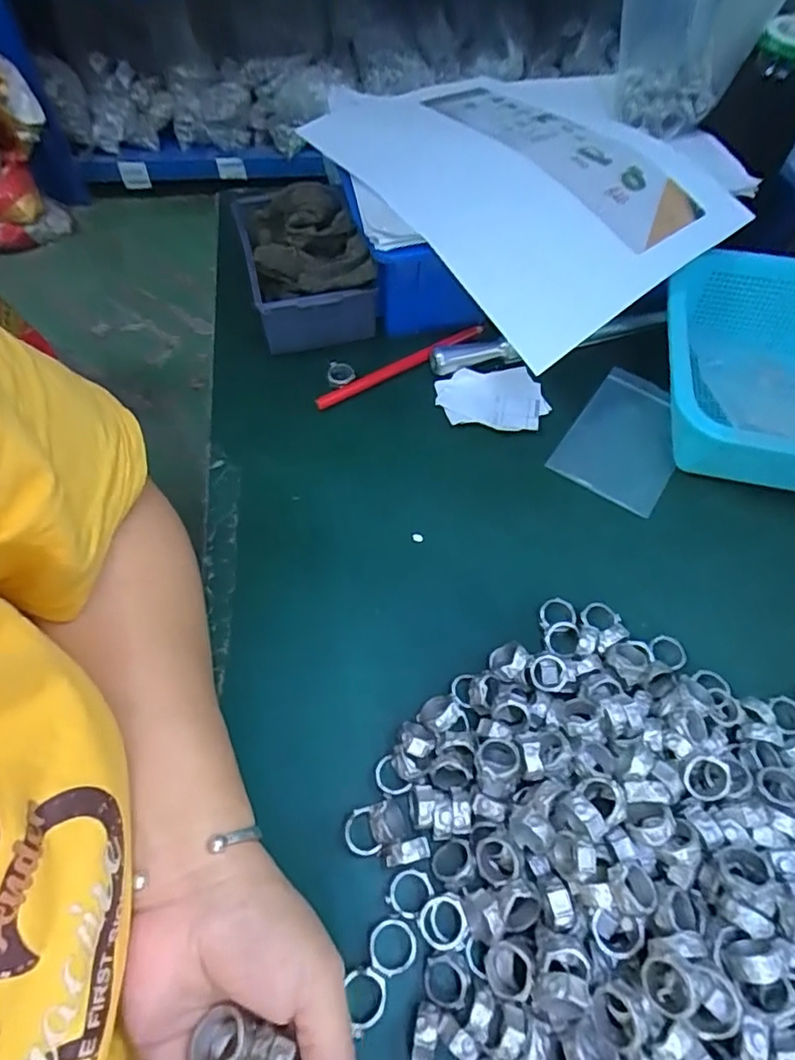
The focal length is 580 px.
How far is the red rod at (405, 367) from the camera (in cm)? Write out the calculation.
Endpoints: (315, 407), (482, 327)
True span ≈ 14.9 cm
Span in the image = √((482 − 315)² + (407 − 327)²) = 185 px
Depth = focal length × true span / span in the image = 580 × 14.9 / 185 = 46.7 cm
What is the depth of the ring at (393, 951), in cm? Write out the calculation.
Endpoints: (390, 917), (390, 978)
True span ≈ 2.9 cm
Span in the image = 978 − 917 = 61 px
Depth = focal length × true span / span in the image = 580 × 2.9 / 61 = 27.6 cm
